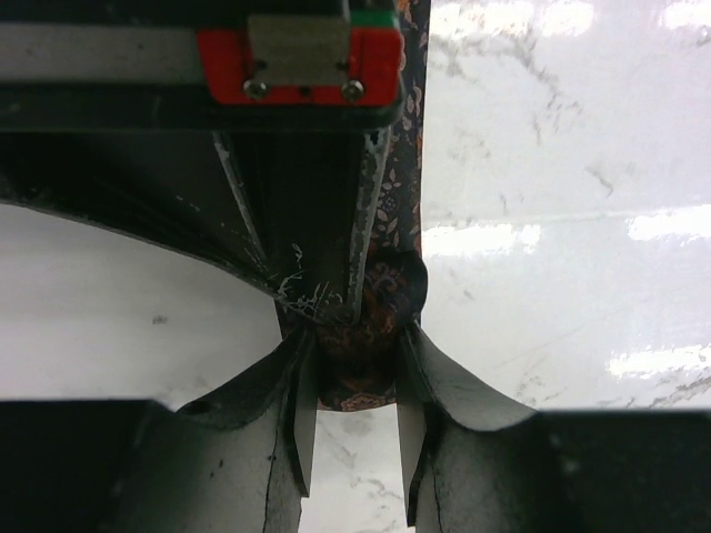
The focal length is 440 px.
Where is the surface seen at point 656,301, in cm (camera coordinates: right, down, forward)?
(11.7, 1.3, 17.1)

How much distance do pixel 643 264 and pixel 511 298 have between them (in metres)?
0.05

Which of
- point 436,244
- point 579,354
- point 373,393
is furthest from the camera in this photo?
point 579,354

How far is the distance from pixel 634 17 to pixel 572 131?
0.04 m

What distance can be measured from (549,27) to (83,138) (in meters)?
0.13

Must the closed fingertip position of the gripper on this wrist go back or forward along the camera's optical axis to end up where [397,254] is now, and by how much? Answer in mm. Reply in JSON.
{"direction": "back", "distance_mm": 27}

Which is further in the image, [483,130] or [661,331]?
[661,331]

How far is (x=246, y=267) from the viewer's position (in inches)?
3.79

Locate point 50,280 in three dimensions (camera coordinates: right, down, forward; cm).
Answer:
(-10.5, 0.4, 14.5)

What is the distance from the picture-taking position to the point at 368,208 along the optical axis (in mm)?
81

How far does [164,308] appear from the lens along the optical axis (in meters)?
0.15

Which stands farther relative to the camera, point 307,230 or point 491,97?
point 491,97

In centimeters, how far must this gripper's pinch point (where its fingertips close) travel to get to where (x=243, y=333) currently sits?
4.2

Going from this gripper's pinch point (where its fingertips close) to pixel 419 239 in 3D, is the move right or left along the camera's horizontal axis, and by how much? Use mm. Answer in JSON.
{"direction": "right", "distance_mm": 18}

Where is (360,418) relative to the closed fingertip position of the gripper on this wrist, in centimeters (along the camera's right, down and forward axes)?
(0.1, 4.2, 2.6)

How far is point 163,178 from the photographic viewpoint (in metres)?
0.08

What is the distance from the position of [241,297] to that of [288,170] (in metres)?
0.09

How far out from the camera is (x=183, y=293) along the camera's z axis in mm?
151

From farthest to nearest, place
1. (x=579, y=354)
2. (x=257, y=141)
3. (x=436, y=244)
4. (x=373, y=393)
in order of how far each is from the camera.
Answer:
1. (x=579, y=354)
2. (x=436, y=244)
3. (x=373, y=393)
4. (x=257, y=141)

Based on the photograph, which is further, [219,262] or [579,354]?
[579,354]

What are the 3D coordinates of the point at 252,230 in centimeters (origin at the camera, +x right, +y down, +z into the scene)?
(-2.2, -0.8, 8.7)

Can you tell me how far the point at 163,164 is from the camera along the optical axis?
79mm

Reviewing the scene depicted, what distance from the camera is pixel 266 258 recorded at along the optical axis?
0.311ft

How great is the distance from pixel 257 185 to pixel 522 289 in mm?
117

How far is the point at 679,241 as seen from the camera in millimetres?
163

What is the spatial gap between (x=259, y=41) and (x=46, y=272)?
0.14 m

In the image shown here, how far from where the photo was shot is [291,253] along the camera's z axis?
9.4 centimetres
